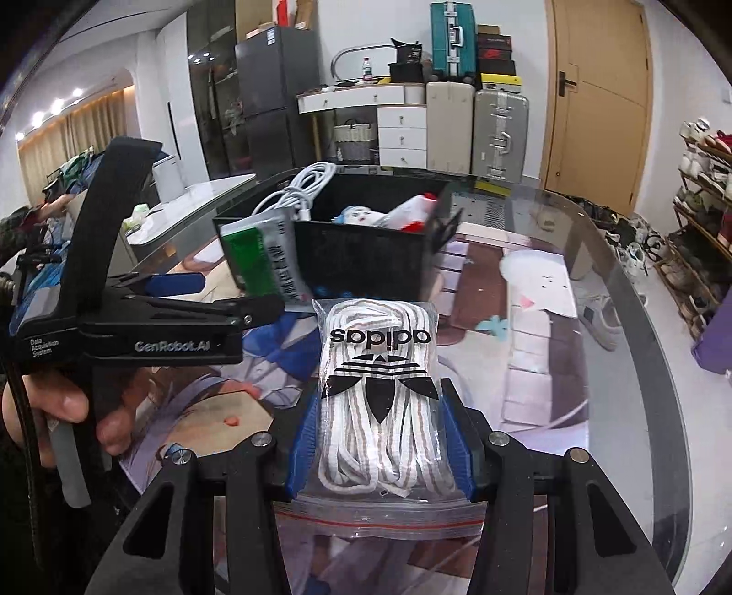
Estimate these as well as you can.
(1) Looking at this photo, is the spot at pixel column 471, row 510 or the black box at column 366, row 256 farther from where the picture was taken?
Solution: Farther: the black box at column 366, row 256
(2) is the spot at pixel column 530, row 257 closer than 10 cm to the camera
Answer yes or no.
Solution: no
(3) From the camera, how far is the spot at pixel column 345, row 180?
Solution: Maybe 25.8 cm.
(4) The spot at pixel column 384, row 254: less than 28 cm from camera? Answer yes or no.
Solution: yes
